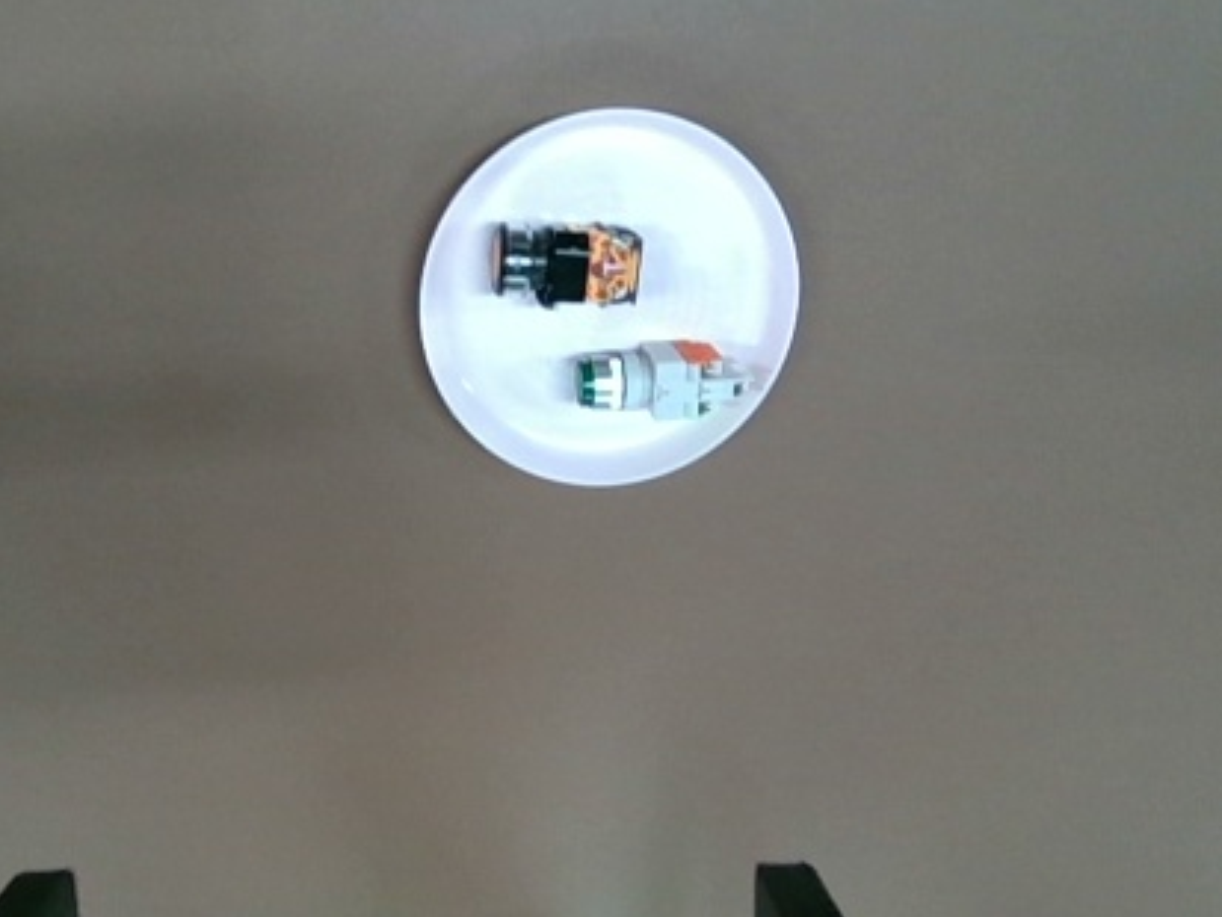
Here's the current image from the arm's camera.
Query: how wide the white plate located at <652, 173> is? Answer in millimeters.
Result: 185 mm.
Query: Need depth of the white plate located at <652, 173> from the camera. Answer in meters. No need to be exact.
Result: 0.54 m.
